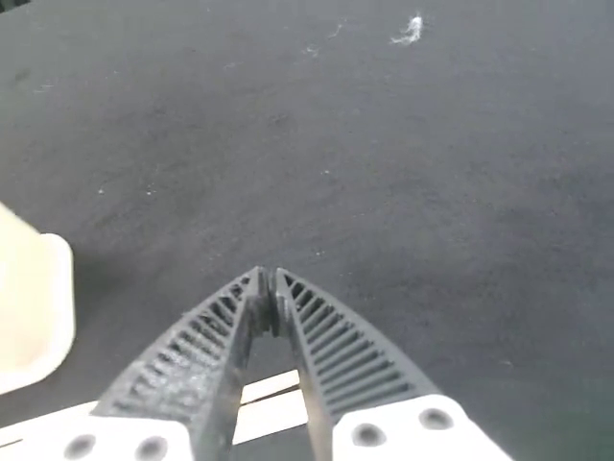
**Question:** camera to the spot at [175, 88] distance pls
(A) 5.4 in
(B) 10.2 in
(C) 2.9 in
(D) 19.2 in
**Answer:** (B)

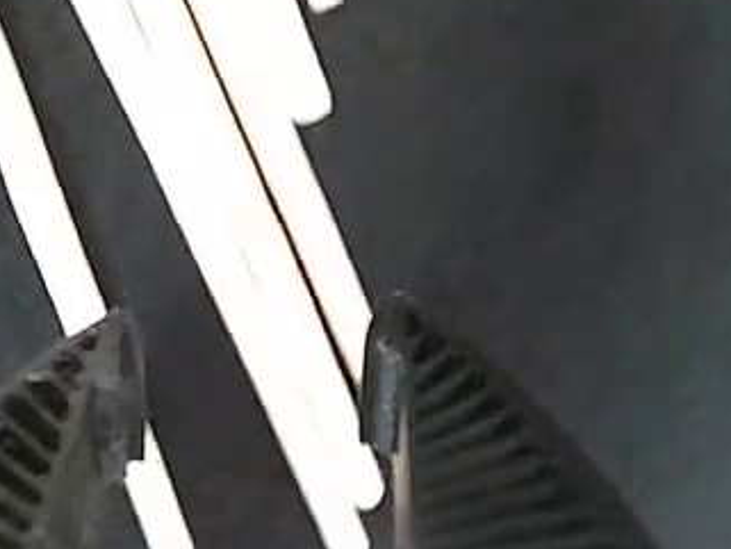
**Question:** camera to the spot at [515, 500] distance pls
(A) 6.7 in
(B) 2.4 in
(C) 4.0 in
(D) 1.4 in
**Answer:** (C)

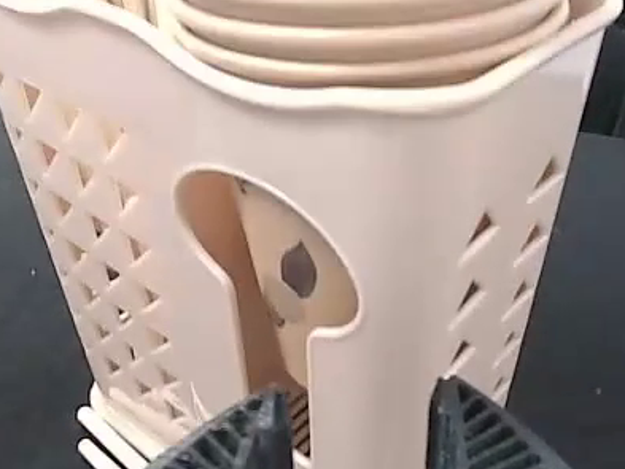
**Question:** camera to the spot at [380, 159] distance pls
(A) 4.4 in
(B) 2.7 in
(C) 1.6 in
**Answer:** (A)

